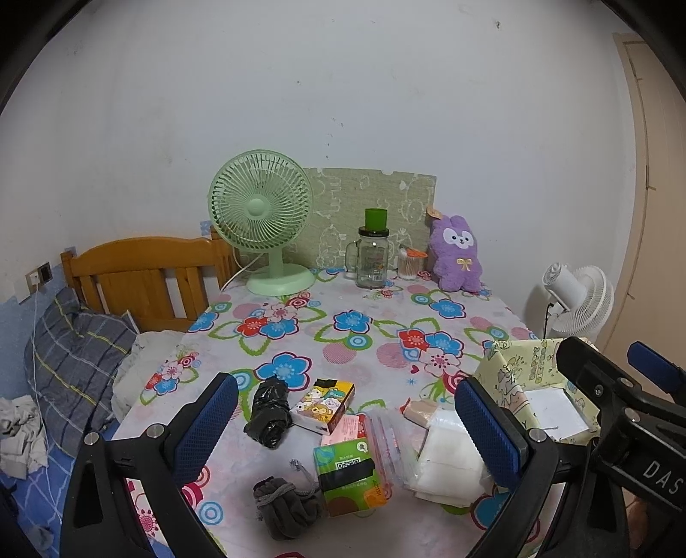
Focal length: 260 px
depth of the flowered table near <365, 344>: 440 millimetres
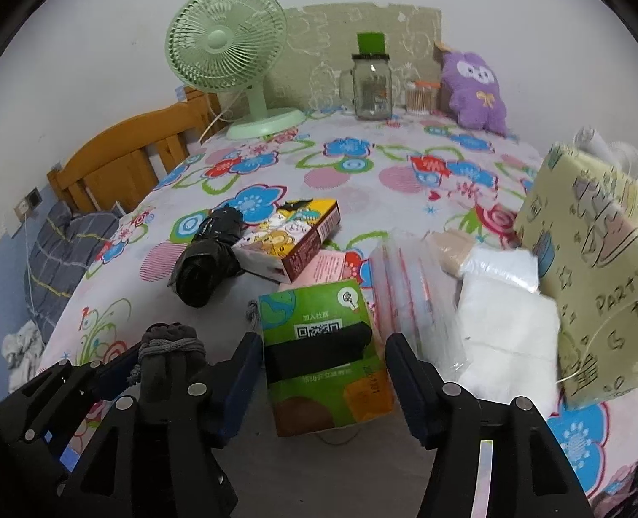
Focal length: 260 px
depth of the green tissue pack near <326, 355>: 108 millimetres
